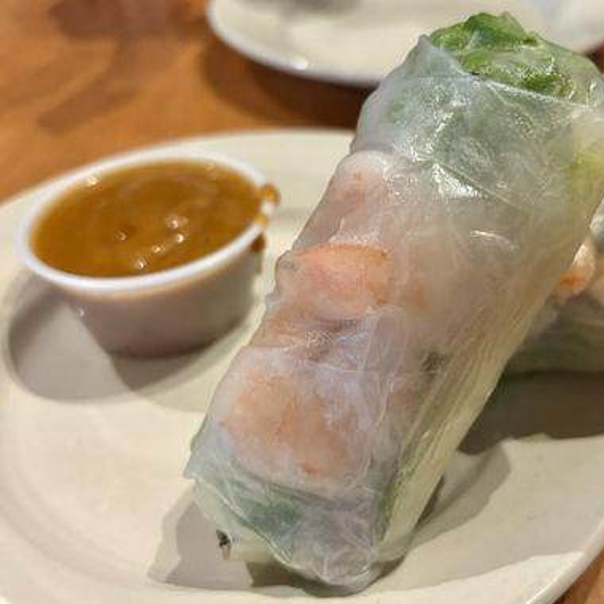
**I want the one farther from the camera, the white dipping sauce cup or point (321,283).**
The white dipping sauce cup.

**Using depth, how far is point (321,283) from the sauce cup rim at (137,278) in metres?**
0.083 m.

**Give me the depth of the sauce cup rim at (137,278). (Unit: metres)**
0.343 m.

